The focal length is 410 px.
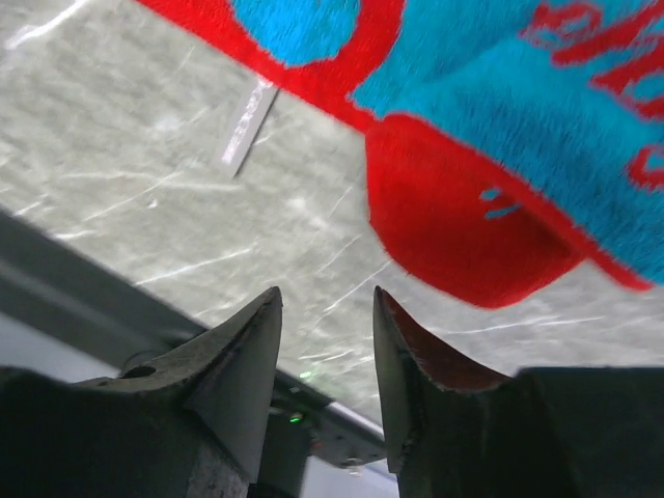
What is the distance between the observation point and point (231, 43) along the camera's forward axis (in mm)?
148

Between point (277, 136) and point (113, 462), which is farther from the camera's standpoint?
point (277, 136)

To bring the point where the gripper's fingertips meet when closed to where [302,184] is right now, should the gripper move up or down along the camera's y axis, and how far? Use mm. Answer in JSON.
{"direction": "up", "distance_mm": 47}

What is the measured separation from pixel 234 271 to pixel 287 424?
0.14 metres

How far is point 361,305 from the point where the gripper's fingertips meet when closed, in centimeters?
9.2

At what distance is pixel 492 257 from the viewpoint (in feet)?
0.52

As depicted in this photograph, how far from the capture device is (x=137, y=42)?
0.15 m

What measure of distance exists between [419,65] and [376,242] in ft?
0.29

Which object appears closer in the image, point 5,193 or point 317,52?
point 317,52

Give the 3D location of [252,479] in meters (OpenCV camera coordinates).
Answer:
(-0.023, 0.062, 0.108)

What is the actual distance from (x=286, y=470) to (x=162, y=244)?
17.8cm

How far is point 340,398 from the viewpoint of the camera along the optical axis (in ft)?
1.04

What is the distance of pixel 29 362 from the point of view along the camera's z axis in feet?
1.16

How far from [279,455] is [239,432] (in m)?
0.22

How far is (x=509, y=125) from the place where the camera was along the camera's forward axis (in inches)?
4.45

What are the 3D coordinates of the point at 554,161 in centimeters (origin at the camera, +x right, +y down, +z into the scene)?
(5.9, -2.4, 11.2)

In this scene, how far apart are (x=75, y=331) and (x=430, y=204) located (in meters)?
0.29

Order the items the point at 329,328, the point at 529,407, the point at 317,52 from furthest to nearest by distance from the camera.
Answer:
the point at 329,328 > the point at 317,52 > the point at 529,407

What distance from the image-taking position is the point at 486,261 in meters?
0.16

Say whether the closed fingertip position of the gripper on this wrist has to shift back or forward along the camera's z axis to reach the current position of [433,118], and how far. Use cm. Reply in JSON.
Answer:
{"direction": "back", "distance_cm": 3.1}

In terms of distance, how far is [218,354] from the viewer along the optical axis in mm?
87

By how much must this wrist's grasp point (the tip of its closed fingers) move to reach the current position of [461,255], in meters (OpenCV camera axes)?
(0.054, -0.015, 0.014)

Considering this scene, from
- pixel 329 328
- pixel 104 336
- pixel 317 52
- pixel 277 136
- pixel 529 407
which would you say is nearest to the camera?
pixel 529 407

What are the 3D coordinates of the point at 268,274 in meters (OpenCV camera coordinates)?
(-0.041, 0.016, 0.233)

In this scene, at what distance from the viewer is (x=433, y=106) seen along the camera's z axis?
0.12m

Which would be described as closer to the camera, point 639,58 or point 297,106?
point 639,58

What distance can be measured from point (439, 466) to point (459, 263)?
0.11 metres
